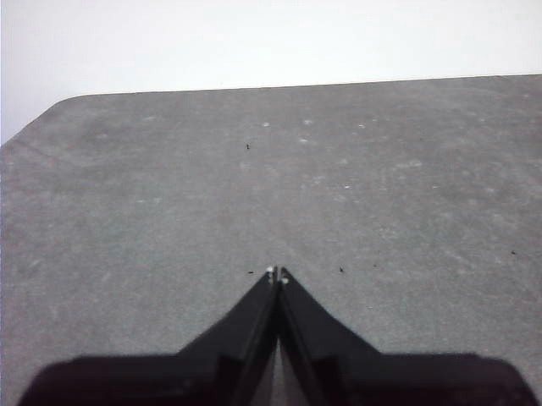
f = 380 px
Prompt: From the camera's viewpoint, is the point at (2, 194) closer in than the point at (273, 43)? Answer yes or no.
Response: Yes.

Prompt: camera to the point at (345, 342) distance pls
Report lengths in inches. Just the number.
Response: 3.3

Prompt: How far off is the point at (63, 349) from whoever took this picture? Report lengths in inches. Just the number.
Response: 9.9

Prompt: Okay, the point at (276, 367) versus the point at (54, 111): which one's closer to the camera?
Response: point at (276, 367)

